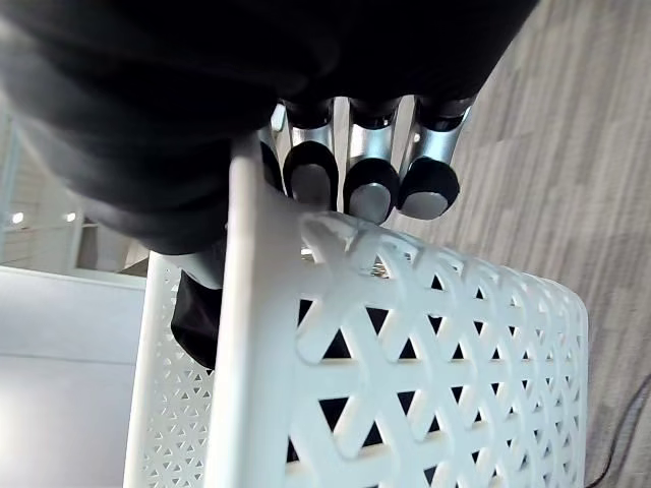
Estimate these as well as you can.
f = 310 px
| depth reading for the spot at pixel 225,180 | 2.6 in |
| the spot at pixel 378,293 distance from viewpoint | 3.1 in |
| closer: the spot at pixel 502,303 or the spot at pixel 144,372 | the spot at pixel 502,303 |
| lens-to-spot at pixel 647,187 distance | 23.5 in |
